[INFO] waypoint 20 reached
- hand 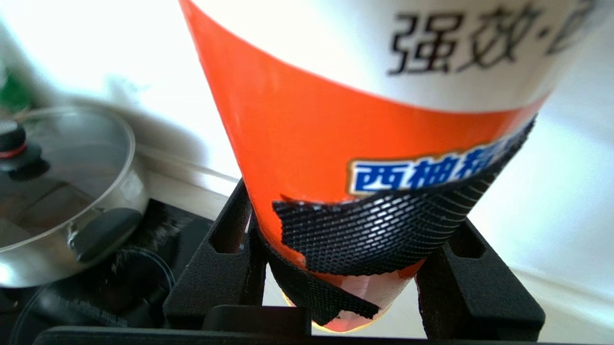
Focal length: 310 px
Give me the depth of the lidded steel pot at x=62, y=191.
17.1 in
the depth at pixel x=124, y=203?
16.9 in
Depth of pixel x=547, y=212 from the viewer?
15.1 in
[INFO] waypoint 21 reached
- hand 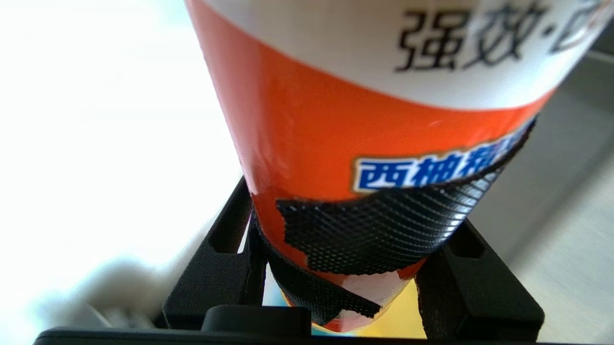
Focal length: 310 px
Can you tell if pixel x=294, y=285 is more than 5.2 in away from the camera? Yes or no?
no
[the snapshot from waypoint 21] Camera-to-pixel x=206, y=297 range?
3.0 in
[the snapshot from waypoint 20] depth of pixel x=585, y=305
17.7 in
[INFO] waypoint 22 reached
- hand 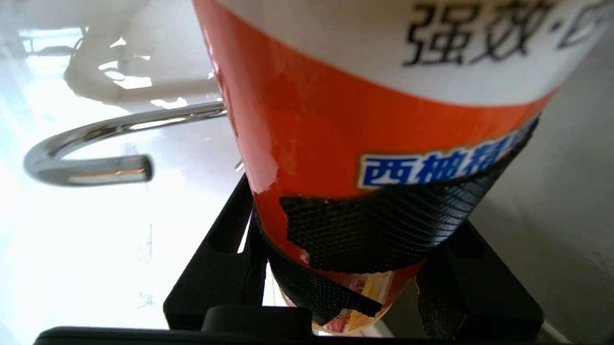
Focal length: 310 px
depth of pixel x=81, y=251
20.6 in
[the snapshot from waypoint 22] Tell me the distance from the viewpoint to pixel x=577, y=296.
15.1 in
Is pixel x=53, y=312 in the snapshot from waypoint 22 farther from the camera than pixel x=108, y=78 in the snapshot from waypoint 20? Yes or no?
yes
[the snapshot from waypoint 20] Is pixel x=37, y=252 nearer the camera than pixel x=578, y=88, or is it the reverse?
pixel x=578, y=88
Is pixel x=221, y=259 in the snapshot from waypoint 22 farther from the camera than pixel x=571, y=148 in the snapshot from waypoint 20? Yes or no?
no
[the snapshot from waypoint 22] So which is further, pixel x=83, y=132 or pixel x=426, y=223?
pixel x=83, y=132
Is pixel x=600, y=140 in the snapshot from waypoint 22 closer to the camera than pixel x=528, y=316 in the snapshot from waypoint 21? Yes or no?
no
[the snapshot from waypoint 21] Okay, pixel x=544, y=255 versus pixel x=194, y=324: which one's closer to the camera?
pixel x=194, y=324
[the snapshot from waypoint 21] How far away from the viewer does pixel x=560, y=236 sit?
14.9 in
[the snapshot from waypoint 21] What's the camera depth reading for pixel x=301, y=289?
3.6 in
